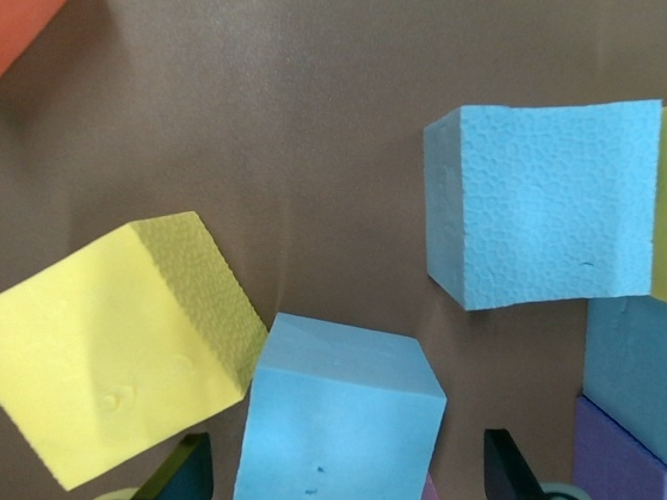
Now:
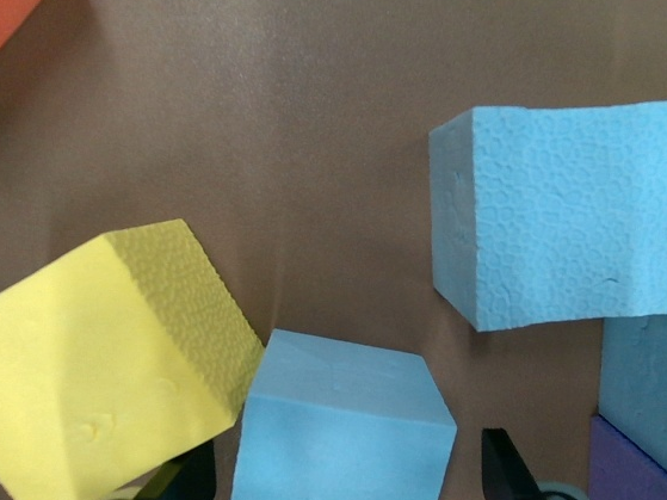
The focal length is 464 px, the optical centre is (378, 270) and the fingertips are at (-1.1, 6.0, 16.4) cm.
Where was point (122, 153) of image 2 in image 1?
[136, 147]
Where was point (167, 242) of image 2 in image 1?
[182, 232]
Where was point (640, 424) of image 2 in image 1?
[619, 401]
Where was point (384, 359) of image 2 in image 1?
[381, 341]
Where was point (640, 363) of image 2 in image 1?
[619, 344]
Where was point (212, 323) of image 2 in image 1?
[223, 308]
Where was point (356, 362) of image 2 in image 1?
[355, 342]
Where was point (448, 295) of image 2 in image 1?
[440, 280]
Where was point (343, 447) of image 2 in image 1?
[342, 416]
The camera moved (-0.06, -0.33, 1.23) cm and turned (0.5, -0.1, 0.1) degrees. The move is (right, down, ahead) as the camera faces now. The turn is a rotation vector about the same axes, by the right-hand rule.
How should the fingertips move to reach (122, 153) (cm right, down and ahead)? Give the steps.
In image 1: (136, 147)
Lens distortion: small, but the point shifts too little to triangulate reliably
Estimated depth ≈ 16.3 cm
Right of the camera = (x - centre x) * depth / focal length = (122 - 378) * 16.3 / 464 = -9.0 cm
Down from the camera = (y - centre y) * depth / focal length = (153 - 270) * 16.3 / 464 = -4.1 cm
From the fingertips = (right, down, depth) - fingertips = (-9.0, -4.1, 16.3) - (-1.1, 6.0, 16.4) = (-7.9, -10.1, -0.1) cm
Between the fingers? no
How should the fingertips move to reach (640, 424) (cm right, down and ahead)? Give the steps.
In image 1: (619, 401)
Lens distortion: small
With the camera's turn undone = (619, 401) rotated by (-0.5, 0.1, -0.1) degrees = (621, 405)
Disparity in x = 621 - 640 = -19 px
Pixels from centre = 621 - 378 = 243 px
Depth = (focal length * move right - pixels from centre * move ahead) / disparity = (464 * (-0.06) - 243 * 1.23) / (-19) = (-27.84 - 298.89) / (-19) = -326.73 / (-19) = 17.2 cm
Right of the camera = (x - centre x) * depth / focal length = (640 - 378) * 17.2 / 464 = 9.7 cm
Down from the camera = (y - centre y) * depth / focal length = (424 - 270) * 17.2 / 464 = 5.7 cm
From the fingertips = (right, down, depth) - fingertips = (9.7, 5.7, 17.2) - (-1.1, 6.0, 16.4) = (10.8, -0.3, 0.8) cm
Between the fingers? no
